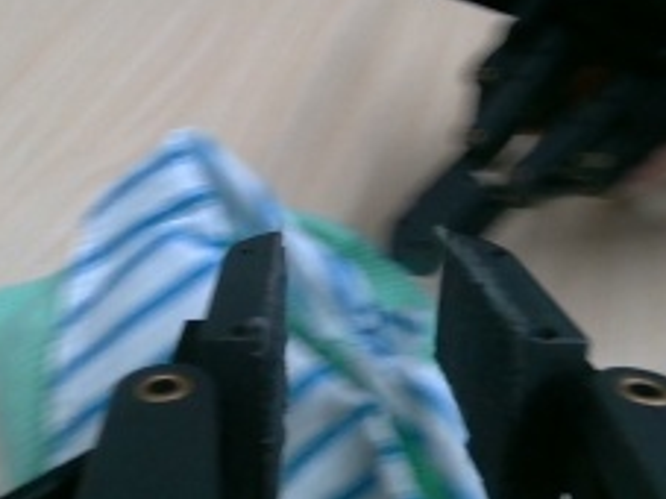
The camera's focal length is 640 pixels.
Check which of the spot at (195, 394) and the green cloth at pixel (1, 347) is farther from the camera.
green cloth at pixel (1, 347)
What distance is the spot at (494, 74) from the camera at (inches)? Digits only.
8.5
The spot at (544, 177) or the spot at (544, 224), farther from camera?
spot at (544, 224)
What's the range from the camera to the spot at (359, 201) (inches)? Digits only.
10.8
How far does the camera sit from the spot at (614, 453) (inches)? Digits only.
2.5
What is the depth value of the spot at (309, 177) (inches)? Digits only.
11.0
